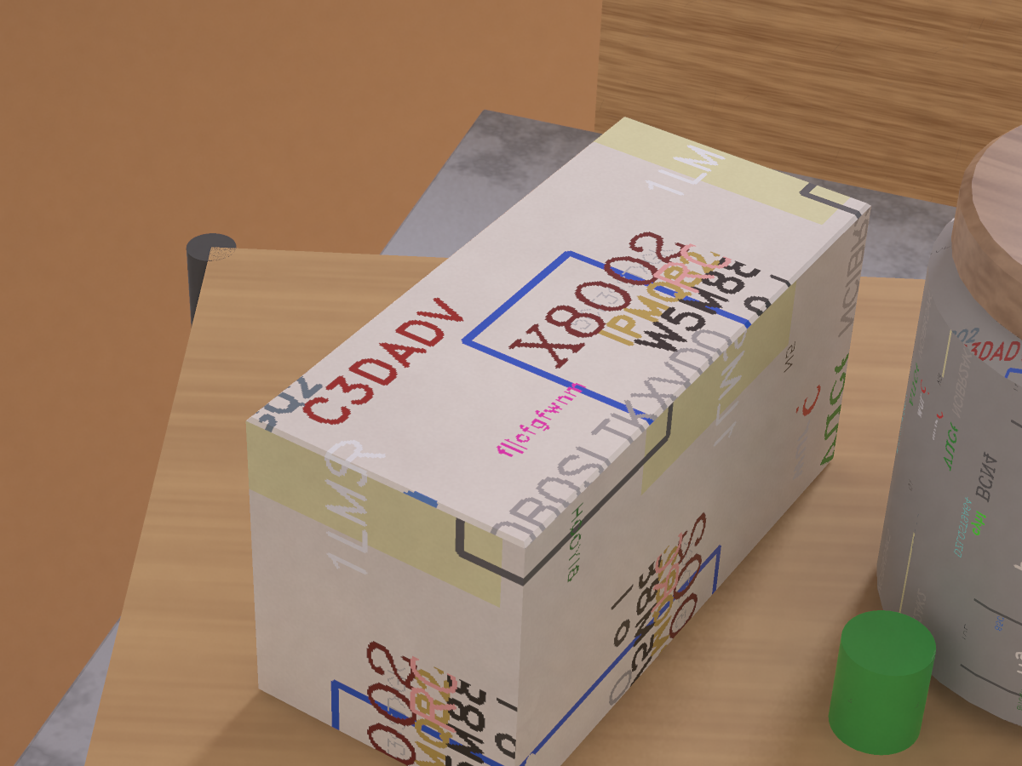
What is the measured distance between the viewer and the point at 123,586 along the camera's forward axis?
190.6 centimetres

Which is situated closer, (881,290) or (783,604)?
(783,604)

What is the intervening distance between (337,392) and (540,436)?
0.041 metres

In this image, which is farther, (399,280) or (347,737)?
(399,280)

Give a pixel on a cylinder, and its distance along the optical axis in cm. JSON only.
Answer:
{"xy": [881, 682], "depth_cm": 46.0}

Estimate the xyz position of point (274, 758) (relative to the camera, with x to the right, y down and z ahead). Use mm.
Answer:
(-48, 76, 467)

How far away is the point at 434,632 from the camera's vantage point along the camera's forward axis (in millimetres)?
438

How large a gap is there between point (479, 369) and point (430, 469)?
1.26 inches

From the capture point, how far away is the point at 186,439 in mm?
547

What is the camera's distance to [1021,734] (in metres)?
0.478

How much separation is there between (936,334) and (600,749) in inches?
4.25

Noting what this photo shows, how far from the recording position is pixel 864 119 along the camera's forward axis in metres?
1.413

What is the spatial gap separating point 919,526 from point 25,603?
59.11 inches

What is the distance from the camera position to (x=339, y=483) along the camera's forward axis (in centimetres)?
43.2

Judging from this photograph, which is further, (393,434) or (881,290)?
(881,290)

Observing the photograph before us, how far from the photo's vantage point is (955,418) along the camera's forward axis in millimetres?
449

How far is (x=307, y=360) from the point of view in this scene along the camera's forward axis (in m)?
0.573

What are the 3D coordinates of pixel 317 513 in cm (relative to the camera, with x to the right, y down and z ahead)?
(-3.7, 2.5, 44.0)
